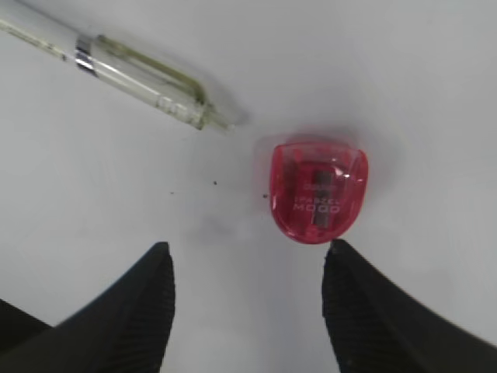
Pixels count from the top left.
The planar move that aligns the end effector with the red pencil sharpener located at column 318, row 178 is 2.8 centimeters to the right and 1.1 centimeters up.
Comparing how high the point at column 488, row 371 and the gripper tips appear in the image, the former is lower.
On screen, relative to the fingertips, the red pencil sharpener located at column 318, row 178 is higher.
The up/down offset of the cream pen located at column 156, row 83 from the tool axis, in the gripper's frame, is 4.4 centimeters up.
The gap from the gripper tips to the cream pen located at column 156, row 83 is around 7.1 centimeters.
